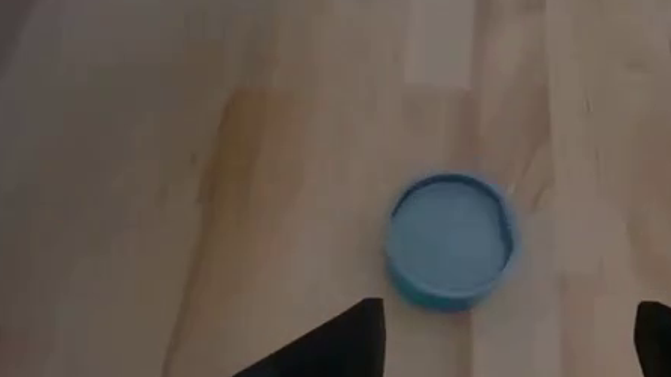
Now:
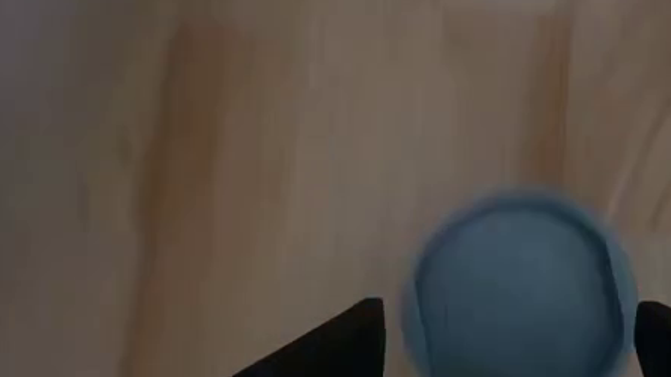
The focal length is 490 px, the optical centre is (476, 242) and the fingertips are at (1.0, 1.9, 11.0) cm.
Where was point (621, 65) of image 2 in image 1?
[509, 121]
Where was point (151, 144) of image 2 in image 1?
[212, 156]
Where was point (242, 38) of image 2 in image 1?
[277, 95]
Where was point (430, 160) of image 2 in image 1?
[396, 167]
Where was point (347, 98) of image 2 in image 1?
[344, 131]
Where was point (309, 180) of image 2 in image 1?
[319, 177]
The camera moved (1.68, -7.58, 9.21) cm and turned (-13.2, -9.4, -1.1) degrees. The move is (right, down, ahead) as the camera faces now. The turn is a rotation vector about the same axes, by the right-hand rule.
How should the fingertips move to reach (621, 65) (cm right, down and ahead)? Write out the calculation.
Match in image 1: (509, 121)
Lens distortion: small
Corrected for the turn = (509, 121) rotated by (13.2, 9.4, 1.1) degrees = (603, -12)
Disparity in y = -12 - 65 = -77 px
Pixels from centre = -12 - 242 = -254 px
Depth = (focal length * move down - pixels from centre * move ahead) / disparity = (490 * (-7.58) - (-254) * 9.21) / (-77) = (-3714.2 - (-2339.34)) / (-77) = -1374.86 / (-77) = 17.9 cm
Right of the camera = (x - centre x) * depth / focal length = (621 - 476) * 17.9 / 490 = 5.3 cm
Down from the camera = (y - centre y) * depth / focal length = (65 - 242) * 17.9 / 490 = -6.5 cm
From the fingertips = (right, down, depth) - fingertips = (5.3, -6.5, 17.9) - (1.0, 1.9, 11.0) = (4.3, -8.4, 6.9) cm
Between the fingers? no
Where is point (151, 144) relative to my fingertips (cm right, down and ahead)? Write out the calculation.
Match in image 1: (212, 156)
Lens distortion: small
Corrected for the turn = (212, 156) rotated by (13.2, 9.4, 1.1) degrees = (297, 39)
Disparity in x = 297 - 151 = 146 px
Pixels from centre = 297 - 476 = -179 px
Depth = (focal length * move right - pixels from centre * move ahead) / disparity = (490 * 1.68 - (-179) * 9.21) / 146 = (823.2 - (-1648.59)) / 146 = 2471.79 / 146 = 16.9 cm
Right of the camera ≈ -11.4 cm
Down from the camera ≈ -3.5 cm
From the fingertips = (right, down, depth) - fingertips = (-11.4, -3.5, 16.9) - (1.0, 1.9, 11.0) = (-12.4, -5.4, 5.9) cm
Between the fingers? no
